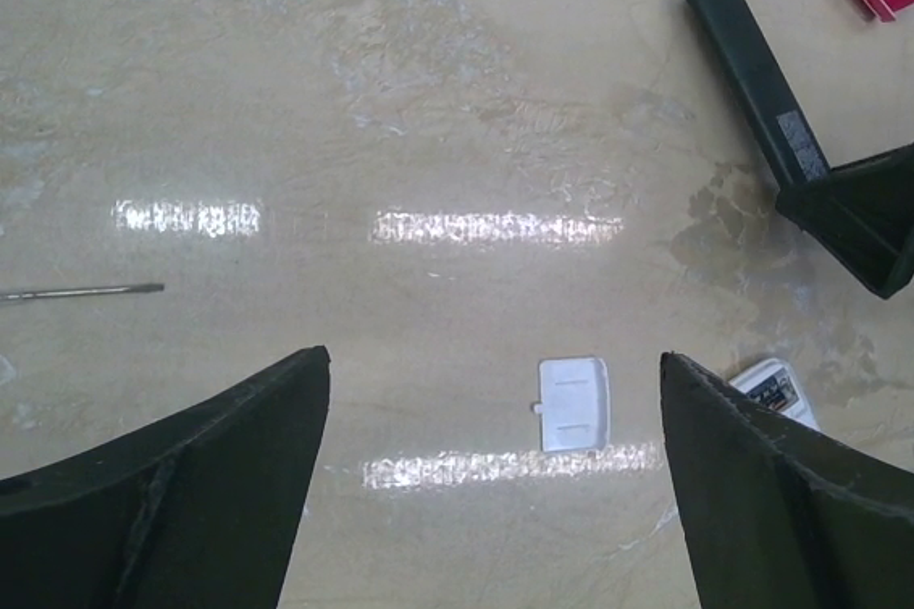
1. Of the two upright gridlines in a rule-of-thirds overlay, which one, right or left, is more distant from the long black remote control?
left
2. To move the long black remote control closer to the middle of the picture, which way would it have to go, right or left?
left
